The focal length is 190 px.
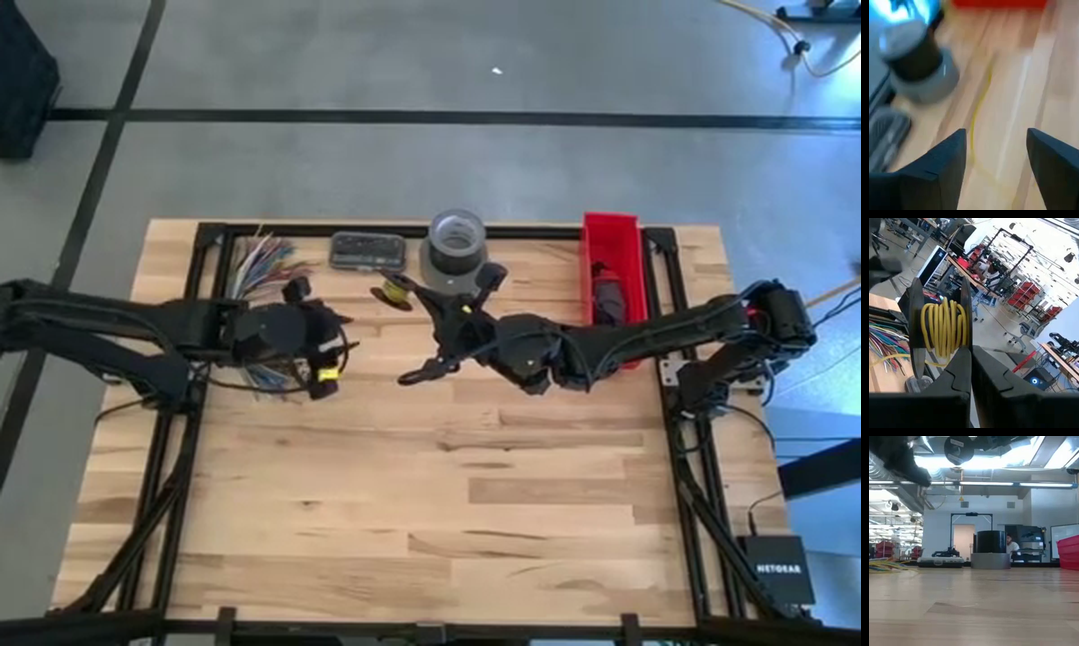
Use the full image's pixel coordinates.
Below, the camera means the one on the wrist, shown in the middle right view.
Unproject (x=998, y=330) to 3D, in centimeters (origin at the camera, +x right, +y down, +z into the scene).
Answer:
(57.3, 18.5, 460.5)

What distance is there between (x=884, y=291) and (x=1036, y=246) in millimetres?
3810

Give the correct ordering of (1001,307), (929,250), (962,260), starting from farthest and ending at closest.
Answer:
(1001,307), (929,250), (962,260)

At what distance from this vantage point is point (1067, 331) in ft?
13.686

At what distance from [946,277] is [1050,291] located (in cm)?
264.9

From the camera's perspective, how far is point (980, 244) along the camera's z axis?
12.655 ft

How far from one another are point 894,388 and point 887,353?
0.340ft

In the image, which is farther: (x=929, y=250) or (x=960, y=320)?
(x=929, y=250)

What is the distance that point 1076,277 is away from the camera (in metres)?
4.668

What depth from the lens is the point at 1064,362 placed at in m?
2.666

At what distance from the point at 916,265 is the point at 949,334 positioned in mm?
4301

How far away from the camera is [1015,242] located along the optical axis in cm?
382.8

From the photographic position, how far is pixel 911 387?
43.1 centimetres

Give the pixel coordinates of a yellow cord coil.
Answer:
(945,332)

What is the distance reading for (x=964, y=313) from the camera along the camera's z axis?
0.402 feet

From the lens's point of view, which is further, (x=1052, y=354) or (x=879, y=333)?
(x=1052, y=354)

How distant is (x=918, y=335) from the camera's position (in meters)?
0.125

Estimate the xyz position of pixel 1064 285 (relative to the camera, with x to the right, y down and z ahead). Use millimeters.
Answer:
(2115, -881, 4738)
